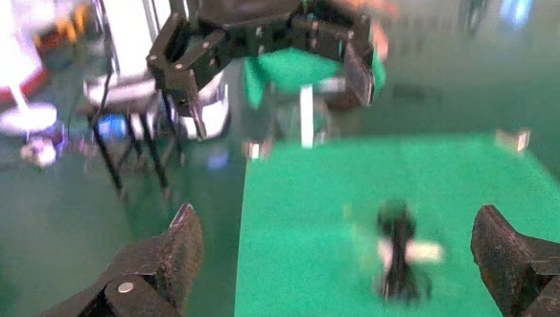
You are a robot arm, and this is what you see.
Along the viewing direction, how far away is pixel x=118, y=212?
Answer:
1.84 metres
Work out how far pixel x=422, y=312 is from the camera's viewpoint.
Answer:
0.54 metres
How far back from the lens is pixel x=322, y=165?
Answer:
0.86 metres
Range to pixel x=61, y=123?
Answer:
2.45 metres
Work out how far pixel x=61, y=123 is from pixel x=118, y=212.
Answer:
0.91 metres
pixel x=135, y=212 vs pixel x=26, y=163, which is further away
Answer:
pixel x=26, y=163
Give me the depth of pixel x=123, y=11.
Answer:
2.00 metres
